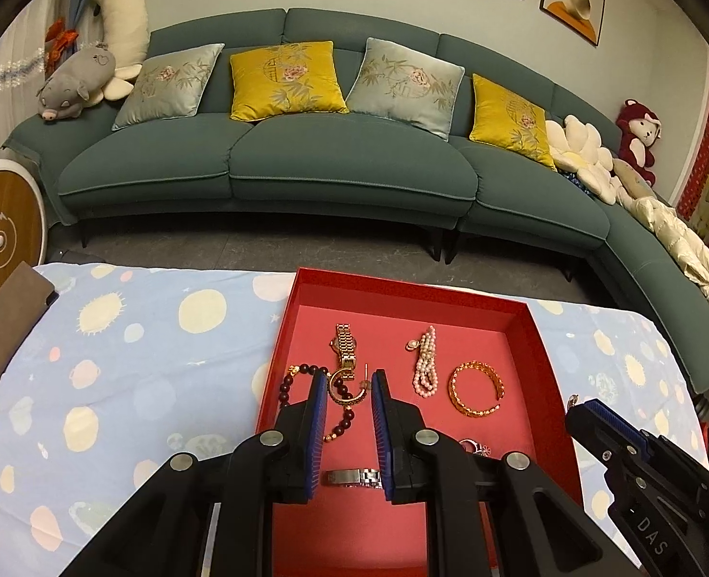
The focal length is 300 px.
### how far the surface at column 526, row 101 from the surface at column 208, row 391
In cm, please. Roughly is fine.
approximately 155 cm

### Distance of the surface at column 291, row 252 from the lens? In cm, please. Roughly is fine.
approximately 97 cm

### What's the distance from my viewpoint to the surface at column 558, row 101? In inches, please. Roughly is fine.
approximately 43 in

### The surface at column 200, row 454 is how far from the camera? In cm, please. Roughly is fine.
approximately 17 cm

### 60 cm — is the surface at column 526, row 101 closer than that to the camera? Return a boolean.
false

